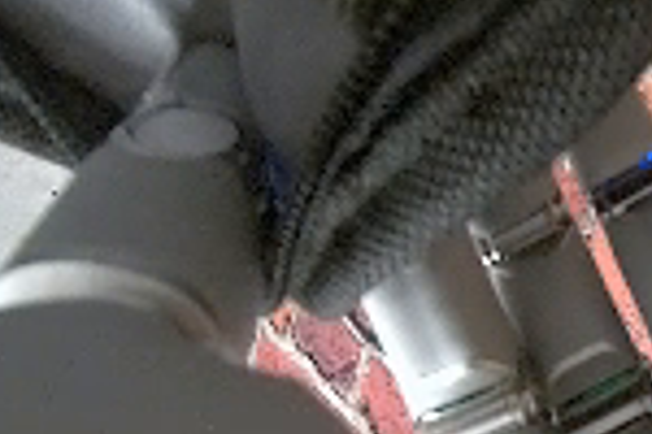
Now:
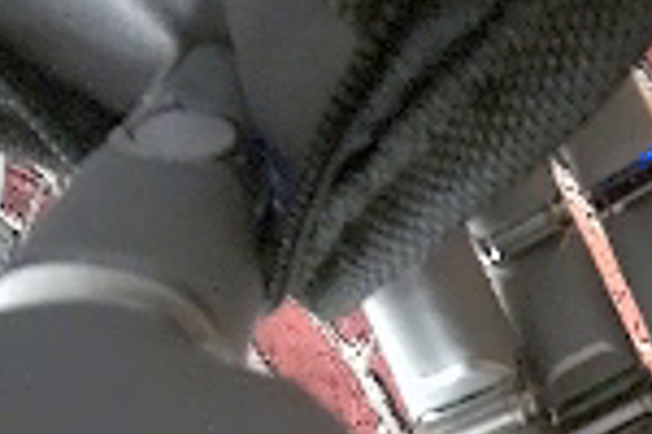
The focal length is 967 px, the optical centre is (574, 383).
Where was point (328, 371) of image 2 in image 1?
out of view
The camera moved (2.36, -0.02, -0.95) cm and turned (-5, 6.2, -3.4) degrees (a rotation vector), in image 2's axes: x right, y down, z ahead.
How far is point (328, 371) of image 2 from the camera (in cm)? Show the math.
Same point in image 1: out of view, so can't triangulate
Depth ≈ 68.0 cm
